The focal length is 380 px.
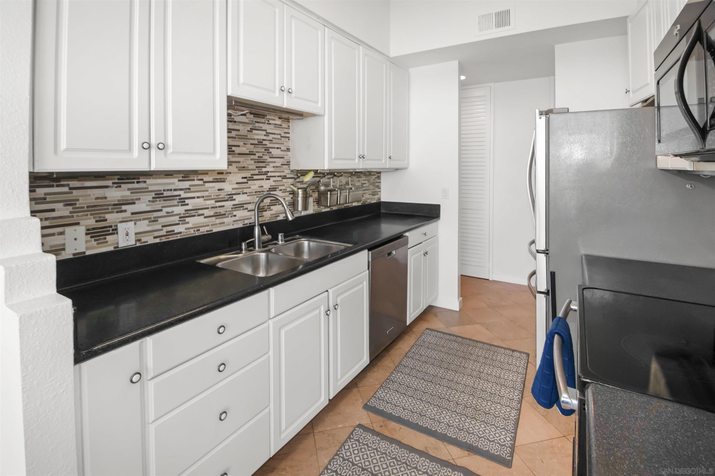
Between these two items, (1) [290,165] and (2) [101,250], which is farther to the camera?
(1) [290,165]

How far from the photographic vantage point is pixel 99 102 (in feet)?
4.23

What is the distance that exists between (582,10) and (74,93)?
9.49ft

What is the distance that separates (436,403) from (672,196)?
1579 mm

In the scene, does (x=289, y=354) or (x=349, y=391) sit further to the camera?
(x=349, y=391)

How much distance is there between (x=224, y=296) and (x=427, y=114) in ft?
9.07

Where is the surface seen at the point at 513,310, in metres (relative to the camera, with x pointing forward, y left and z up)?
(3.64, -1.49, -0.70)

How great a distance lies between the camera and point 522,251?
439 centimetres

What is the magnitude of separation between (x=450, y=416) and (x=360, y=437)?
1.74 feet

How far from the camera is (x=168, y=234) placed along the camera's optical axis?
1.88m

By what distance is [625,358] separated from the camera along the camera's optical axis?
91cm

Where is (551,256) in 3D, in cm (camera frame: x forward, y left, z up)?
(197, -101, -10)

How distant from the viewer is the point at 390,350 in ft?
9.48

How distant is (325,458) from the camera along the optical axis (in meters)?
1.80

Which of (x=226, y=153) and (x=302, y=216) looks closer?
(x=226, y=153)

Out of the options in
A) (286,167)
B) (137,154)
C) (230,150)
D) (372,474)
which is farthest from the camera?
(286,167)

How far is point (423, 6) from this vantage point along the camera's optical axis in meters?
3.04

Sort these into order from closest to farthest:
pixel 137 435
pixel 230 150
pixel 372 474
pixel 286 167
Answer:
pixel 137 435 < pixel 372 474 < pixel 230 150 < pixel 286 167

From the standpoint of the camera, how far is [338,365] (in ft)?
7.03

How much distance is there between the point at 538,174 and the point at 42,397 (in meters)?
2.12

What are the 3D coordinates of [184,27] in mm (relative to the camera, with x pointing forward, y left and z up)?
(1544, 703, 856)

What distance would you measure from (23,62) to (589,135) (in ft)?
7.03

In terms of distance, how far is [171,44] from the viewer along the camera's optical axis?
150cm
